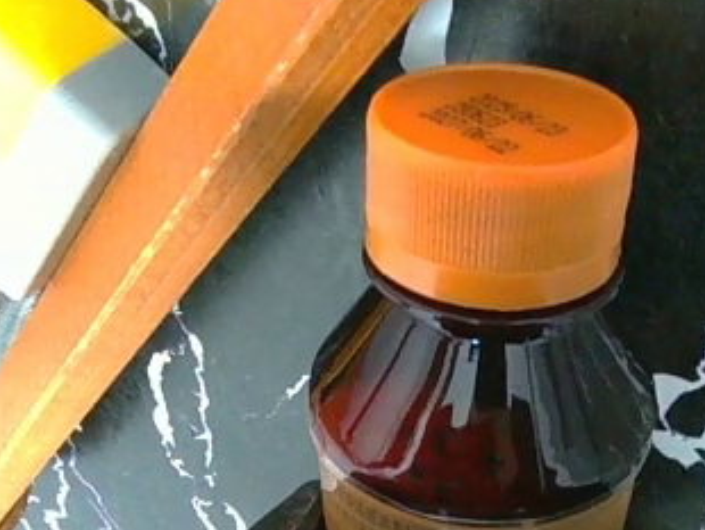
[INFO] the orange cap grip opening: 2.7 cm.
[INFO] est. distance the brown bottle at column 478, row 396 to the orange cap at column 496, row 162: 2.6 cm.
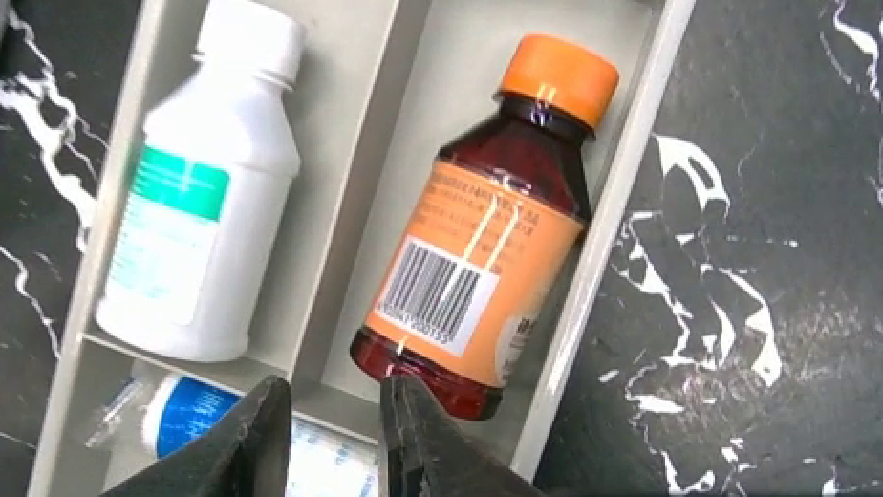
[INFO] the white bottle at column 216, row 169 grip opening: 4.1 cm.
[INFO] est. distance the brown orange-capped bottle at column 501, row 211 to the orange label at column 480, row 255: 1.2 cm.
